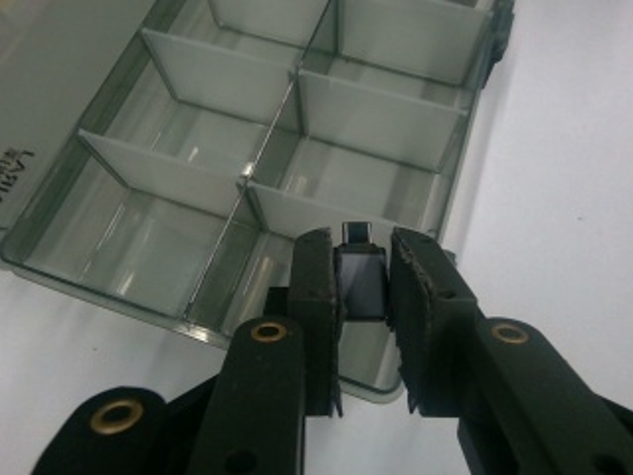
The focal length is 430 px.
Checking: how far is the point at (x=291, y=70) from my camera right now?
15.7 cm
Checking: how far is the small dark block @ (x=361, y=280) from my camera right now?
9.2 cm
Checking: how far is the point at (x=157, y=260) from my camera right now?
17.7 cm
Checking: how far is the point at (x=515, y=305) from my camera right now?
16.7 cm
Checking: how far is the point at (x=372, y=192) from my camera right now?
18.3 cm
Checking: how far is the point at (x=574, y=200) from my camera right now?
18.2 cm
